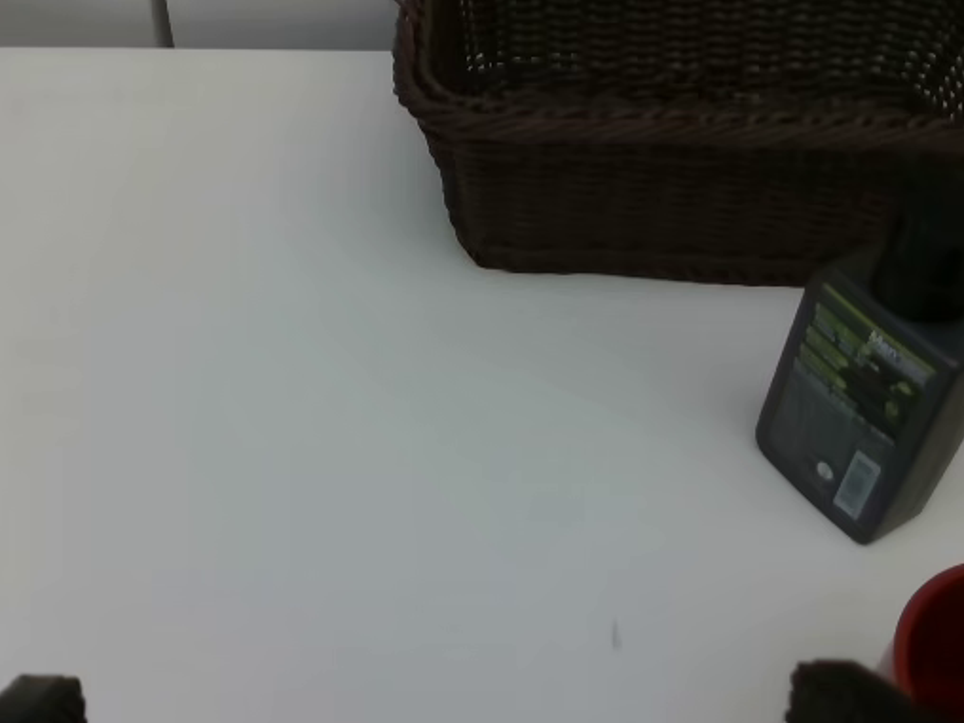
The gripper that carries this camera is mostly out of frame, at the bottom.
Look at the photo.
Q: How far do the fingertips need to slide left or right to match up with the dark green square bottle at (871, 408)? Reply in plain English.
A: Roughly 16.5 centimeters to the right.
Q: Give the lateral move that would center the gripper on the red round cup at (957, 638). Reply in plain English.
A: Maybe 17.4 centimeters to the right.
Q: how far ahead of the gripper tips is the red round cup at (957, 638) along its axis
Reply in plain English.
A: Close to 21.1 centimeters.
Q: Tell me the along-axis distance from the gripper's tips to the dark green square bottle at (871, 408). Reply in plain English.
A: Roughly 28.1 centimeters ahead of the tips.
